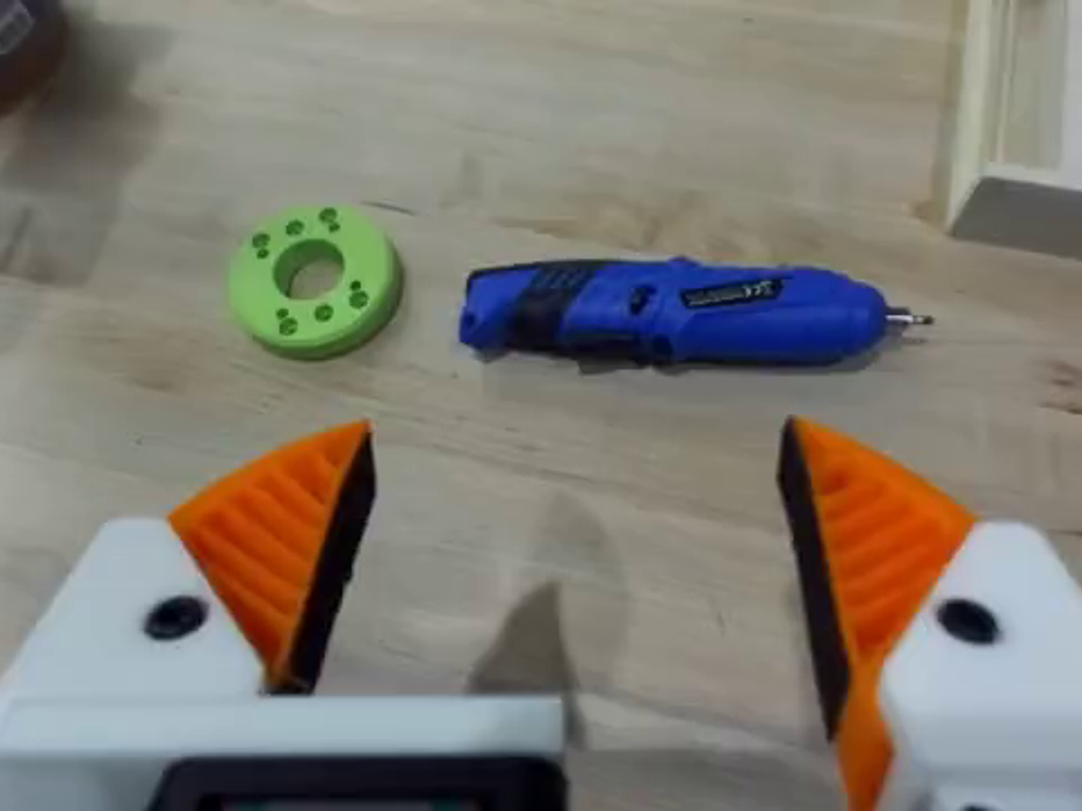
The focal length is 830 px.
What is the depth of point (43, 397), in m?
0.442
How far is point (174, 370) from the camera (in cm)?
44.2
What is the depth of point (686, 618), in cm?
37.3
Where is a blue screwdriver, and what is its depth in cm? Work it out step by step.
Pixel: (672, 312)
Opposite edges: (463, 310), (909, 310)
Size in the image = 909 − 463 = 446 px
True size ≈ 22.1 cm
Depth = focal length × true size / size in the image = 830 × 22.1 / 446 = 41.1 cm
